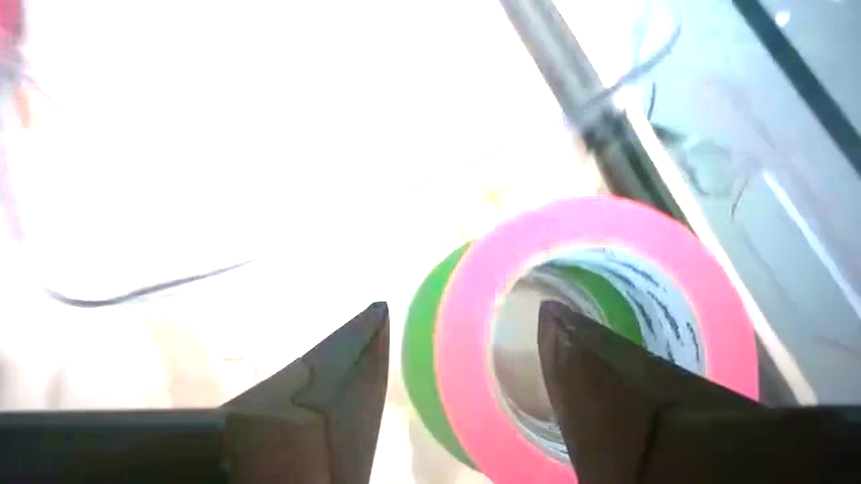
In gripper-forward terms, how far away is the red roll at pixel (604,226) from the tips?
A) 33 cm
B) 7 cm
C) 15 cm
B

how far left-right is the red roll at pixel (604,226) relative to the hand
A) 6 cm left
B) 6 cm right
B

